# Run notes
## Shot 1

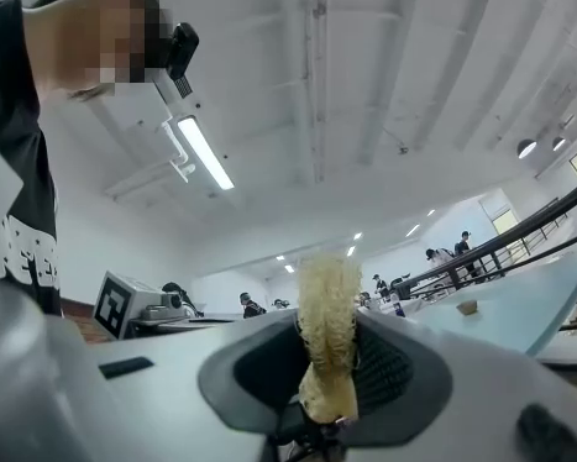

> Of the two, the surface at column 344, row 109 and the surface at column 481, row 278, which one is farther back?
the surface at column 344, row 109
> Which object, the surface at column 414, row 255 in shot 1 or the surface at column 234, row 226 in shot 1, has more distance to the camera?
the surface at column 414, row 255 in shot 1
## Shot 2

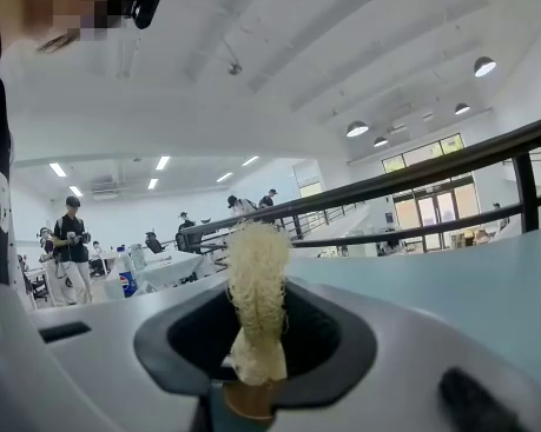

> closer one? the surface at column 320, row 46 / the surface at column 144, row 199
the surface at column 320, row 46
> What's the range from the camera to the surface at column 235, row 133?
334 cm
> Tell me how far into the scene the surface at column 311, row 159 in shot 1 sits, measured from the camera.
324 cm
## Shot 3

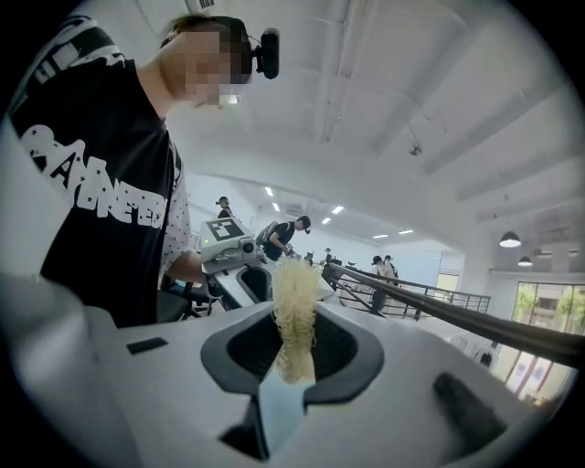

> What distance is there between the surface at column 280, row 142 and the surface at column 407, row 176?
314 cm
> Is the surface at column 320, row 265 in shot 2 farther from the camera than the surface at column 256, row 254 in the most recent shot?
yes
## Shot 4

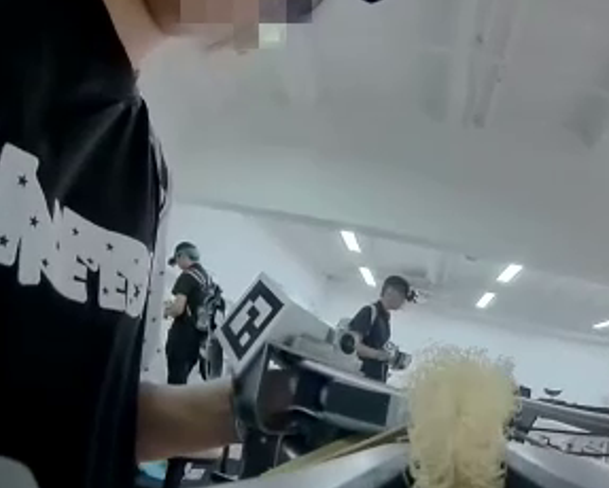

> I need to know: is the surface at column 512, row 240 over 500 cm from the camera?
no
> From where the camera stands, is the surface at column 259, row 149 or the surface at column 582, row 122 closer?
the surface at column 582, row 122
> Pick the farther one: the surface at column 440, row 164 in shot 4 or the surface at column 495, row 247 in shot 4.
the surface at column 440, row 164 in shot 4
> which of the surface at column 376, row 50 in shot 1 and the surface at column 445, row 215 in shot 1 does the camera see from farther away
the surface at column 445, row 215 in shot 1
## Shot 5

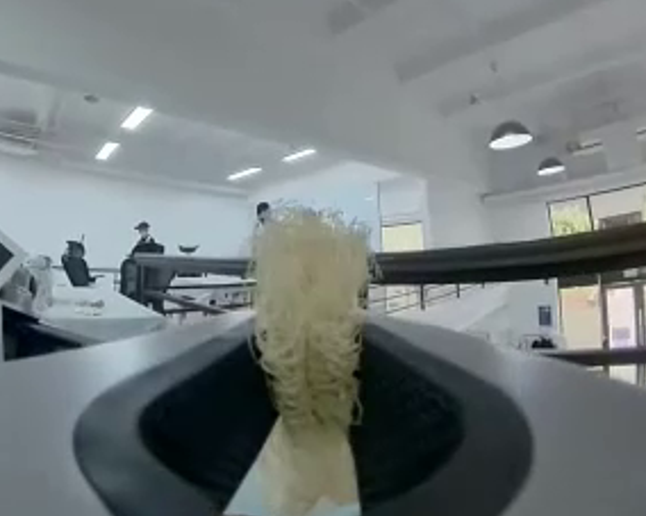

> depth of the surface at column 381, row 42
398 cm
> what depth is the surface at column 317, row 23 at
351 cm
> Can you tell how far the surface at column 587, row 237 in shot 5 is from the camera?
58 cm
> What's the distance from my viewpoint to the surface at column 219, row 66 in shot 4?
339 cm
